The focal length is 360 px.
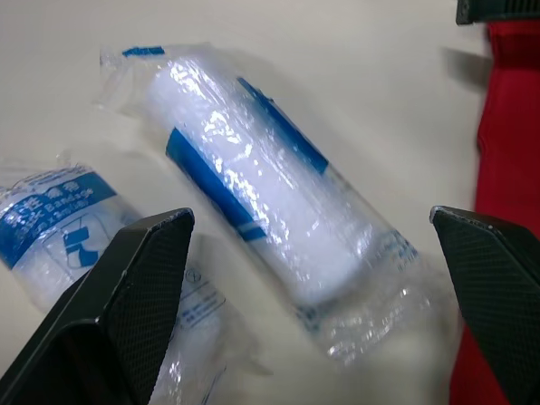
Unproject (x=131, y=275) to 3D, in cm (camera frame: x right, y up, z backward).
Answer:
(-2.4, -1.3, -6.3)

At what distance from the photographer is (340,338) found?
0.106 m

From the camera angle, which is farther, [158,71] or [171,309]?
[158,71]

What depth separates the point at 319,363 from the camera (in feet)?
0.348

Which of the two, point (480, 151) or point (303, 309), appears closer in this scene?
point (303, 309)

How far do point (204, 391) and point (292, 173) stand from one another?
66 millimetres

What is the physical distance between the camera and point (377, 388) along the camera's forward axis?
0.344ft

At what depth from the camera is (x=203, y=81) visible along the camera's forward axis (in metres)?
0.118

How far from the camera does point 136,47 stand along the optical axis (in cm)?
12.6

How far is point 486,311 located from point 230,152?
80 millimetres

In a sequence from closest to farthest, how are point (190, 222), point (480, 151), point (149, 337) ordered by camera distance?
point (149, 337) < point (190, 222) < point (480, 151)

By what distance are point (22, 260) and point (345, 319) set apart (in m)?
0.091

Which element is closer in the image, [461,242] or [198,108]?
[461,242]

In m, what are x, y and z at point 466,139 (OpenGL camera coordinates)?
(0.082, 0.027, -0.147)

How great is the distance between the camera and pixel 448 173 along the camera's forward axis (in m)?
0.139

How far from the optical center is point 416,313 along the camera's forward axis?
0.109 m

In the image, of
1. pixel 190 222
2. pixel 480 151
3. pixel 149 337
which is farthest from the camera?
pixel 480 151

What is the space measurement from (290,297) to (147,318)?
50 millimetres

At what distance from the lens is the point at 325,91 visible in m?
0.142

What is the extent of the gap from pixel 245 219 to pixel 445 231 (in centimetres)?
5.6

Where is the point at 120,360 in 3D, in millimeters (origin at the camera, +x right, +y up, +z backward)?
(-25, -26, -60)

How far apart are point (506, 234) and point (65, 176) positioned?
115 millimetres

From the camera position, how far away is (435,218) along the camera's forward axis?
0.096m
